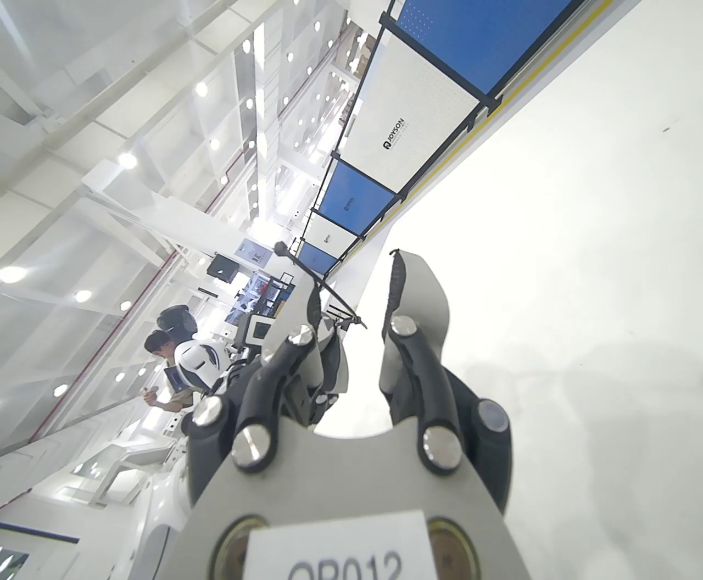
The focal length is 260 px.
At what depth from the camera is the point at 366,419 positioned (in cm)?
35.3

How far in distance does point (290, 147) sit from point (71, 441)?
741.7cm

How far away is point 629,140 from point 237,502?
1.079ft

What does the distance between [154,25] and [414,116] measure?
484.4 centimetres

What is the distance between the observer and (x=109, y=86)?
366.2cm

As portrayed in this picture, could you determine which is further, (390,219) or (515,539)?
(390,219)

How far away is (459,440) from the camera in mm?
61

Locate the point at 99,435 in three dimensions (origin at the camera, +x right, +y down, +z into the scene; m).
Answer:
(-5.003, 3.080, 4.696)

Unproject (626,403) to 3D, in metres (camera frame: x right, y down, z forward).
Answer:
(0.144, 0.068, 0.131)

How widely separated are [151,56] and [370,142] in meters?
4.171

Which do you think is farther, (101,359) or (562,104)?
(101,359)

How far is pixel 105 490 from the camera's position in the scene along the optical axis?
4.073m

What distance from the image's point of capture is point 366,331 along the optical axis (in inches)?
20.74

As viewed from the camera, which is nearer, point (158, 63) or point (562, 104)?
point (562, 104)

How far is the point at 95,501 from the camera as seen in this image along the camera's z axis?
3.864 m

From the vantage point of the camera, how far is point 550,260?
8.44 inches

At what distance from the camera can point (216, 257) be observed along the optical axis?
4293 millimetres
